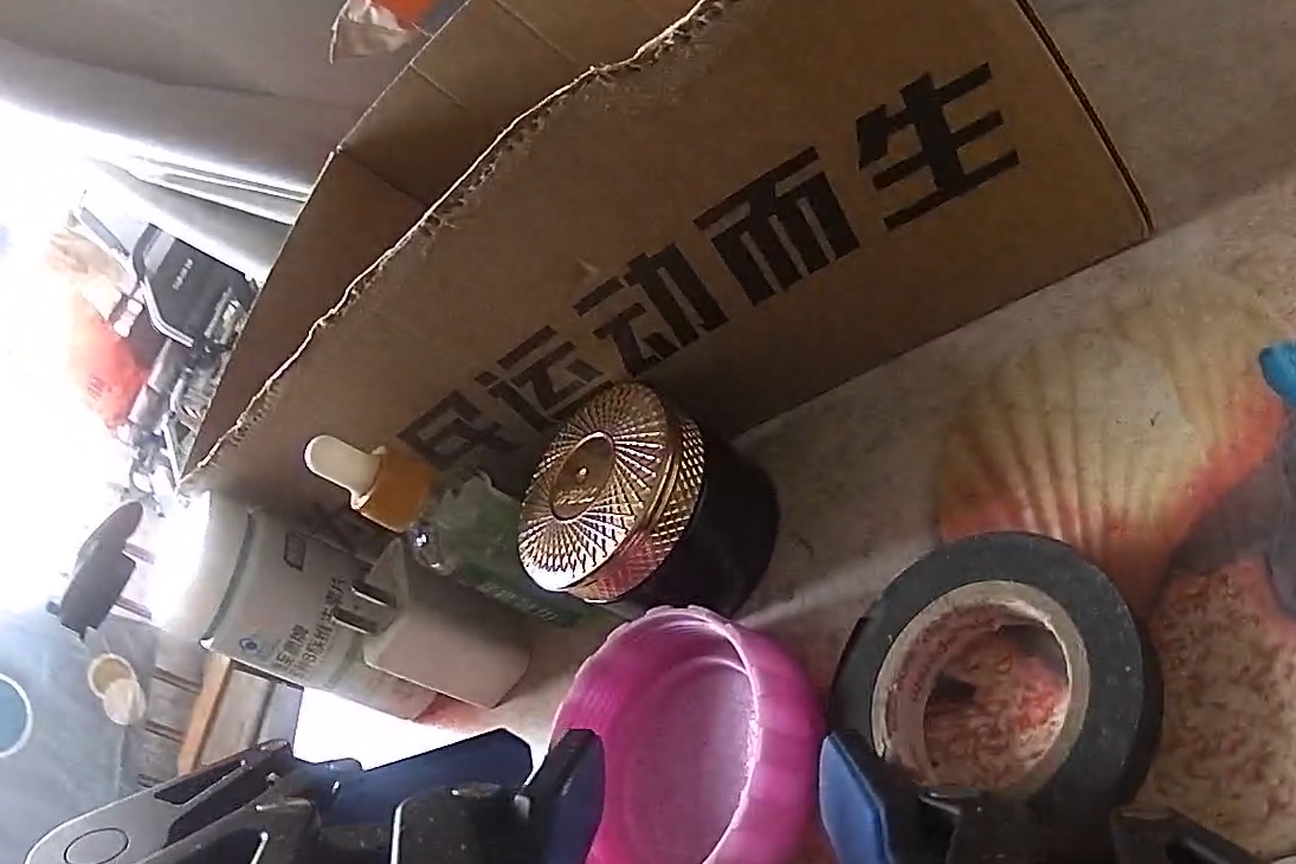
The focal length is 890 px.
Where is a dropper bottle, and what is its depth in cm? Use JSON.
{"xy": [453, 522], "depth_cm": 24.4}
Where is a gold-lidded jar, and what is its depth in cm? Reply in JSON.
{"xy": [637, 507], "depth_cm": 20.8}
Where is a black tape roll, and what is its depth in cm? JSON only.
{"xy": [973, 586], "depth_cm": 17.2}
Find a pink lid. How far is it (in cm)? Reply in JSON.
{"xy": [709, 726], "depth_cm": 19.1}
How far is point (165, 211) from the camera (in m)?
1.28
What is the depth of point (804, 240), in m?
0.19
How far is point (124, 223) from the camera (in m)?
1.84
